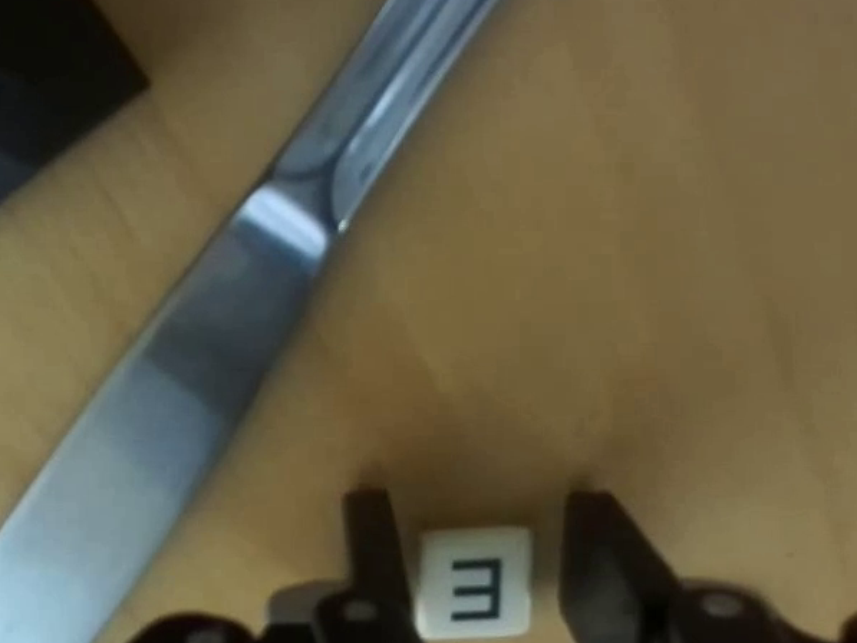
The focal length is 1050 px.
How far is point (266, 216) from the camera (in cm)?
14.6
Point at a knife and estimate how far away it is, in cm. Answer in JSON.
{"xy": [89, 524], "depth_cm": 16.3}
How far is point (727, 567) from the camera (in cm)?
17.2
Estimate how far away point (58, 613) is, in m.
0.169
